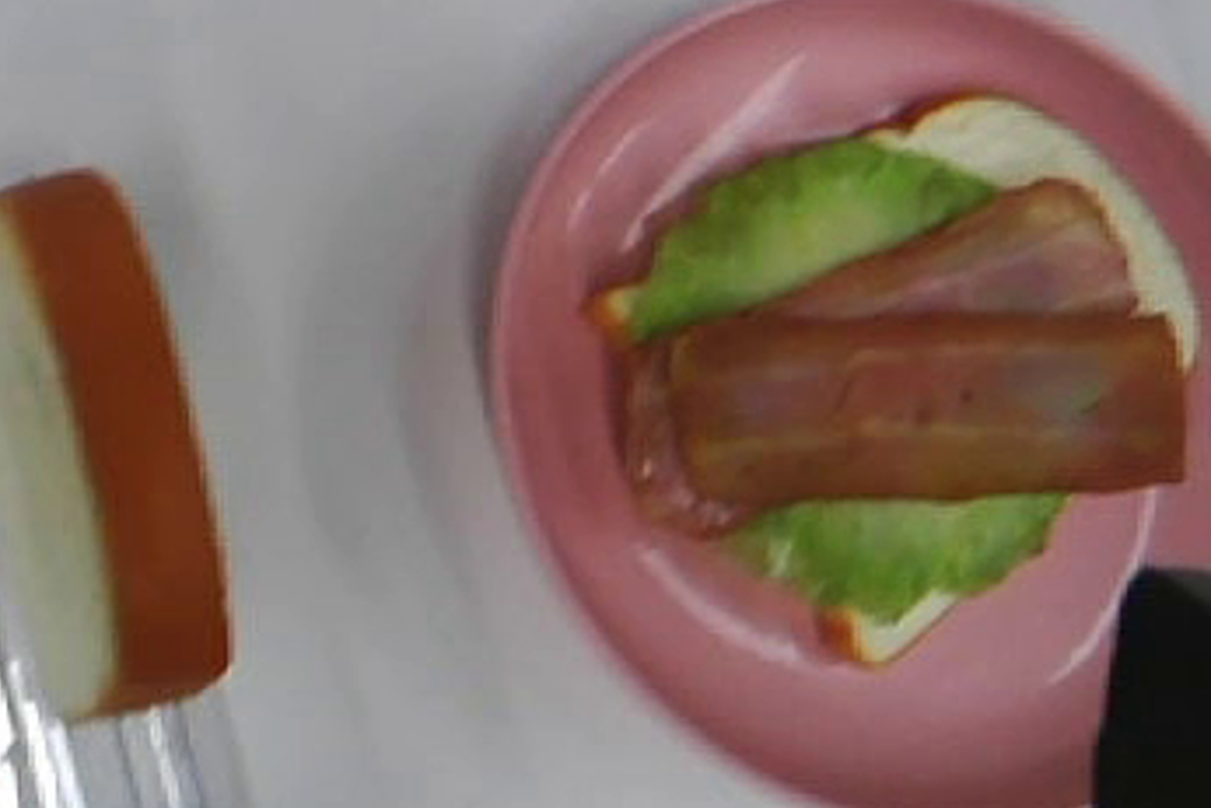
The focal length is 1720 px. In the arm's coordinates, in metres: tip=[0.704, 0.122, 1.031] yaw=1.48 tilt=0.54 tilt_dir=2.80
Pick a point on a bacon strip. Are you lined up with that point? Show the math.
Bacon strip: pixel (922, 404)
Where the gripper would land: (248, 595)
Gap right in the image ~ 0.163 m
Gap up in the image ~ 0.041 m
Image right, in the arm's axes = (cos(yaw), sin(yaw)) = (cos(1.48), sin(1.48)) = (0.091, 0.996)
Image up, in the arm's axes = (-sin(yaw), cos(yaw)) = (-0.996, 0.091)
Move = gap right * image right + gap up * image up = 0.163 * (0.091, 0.996) + 0.041 * (-0.996, 0.091) = (-0.026, 0.166) m
Target = tip + move = (0.704, 0.122) + (-0.026, 0.166) = (0.678, 0.288) m
Length of the move = sqrt((-0.026)**2 + 0.166**2) = 0.168 m
Lined up (within 0.02 m)? 0.168 >= 0.02, so no
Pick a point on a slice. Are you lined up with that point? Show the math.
Slice: pixel (57, 334)
Where the gripper would land: (248, 595)
Gap right in the image ~ -0.033 m
Gap up in the image ~ 0.042 m
Image right, in the arm's axes = (cos(yaw), sin(yaw)) = (cos(1.48), sin(1.48)) = (0.091, 0.996)
Image up, in the arm's axes = (-sin(yaw), cos(yaw)) = (-0.996, 0.091)
Move = gap right * image right + gap up * image up = -0.033 * (0.091, 0.996) + 0.042 * (-0.996, 0.091) = (-0.045, -0.029) m
Target = tip + move = (0.704, 0.122) + (-0.045, -0.029) = (0.659, 0.093) m
Length of the move = sqrt((-0.045)**2 + (-0.029)**2) = 0.054 m
Lined up (within 0.02 m)? 0.054 >= 0.02, so no
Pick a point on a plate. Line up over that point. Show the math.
Plate: pixel (974, 729)
Where the gripper would land: (248, 595)
Gap right in the image ~ 0.184 m
Gap up in the image ~ -0.035 m
Image right, in the arm's axes = (cos(yaw), sin(yaw)) = (cos(1.48), sin(1.48)) = (0.091, 0.996)
Image up, in the arm's axes = (-sin(yaw), cos(yaw)) = (-0.996, 0.091)
Move = gap right * image right + gap up * image up = 0.184 * (0.091, 0.996) + (-0.035) * (-0.996, 0.091) = (0.052, 0.180) m
Target = tip + move = (0.704, 0.122) + (0.052, 0.180) = (0.756, 0.302) m
Length of the move = sqrt(0.052**2 + 0.180**2) = 0.187 m
Lined up already (within 0.02 m)? 0.187 >= 0.02, so no
